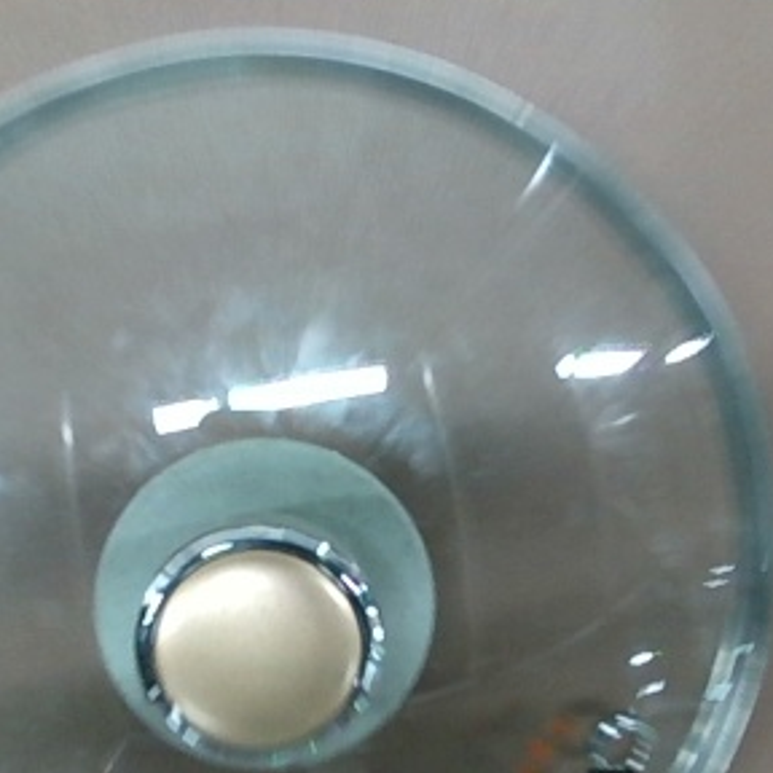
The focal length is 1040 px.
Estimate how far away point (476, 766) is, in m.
0.25
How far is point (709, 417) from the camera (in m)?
0.25
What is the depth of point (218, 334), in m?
0.24
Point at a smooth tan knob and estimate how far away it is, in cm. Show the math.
Position in the image: (259, 637)
Endpoints: (156, 674), (359, 624)
Apparent span = sqrt((359 - 156)^2 + (674 - 624)^2) = 209 px
Actual span: about 3.8 cm
Depth = focal length * actual span / apparent span = 1040 * 3.8 / 209 = 18.9 cm
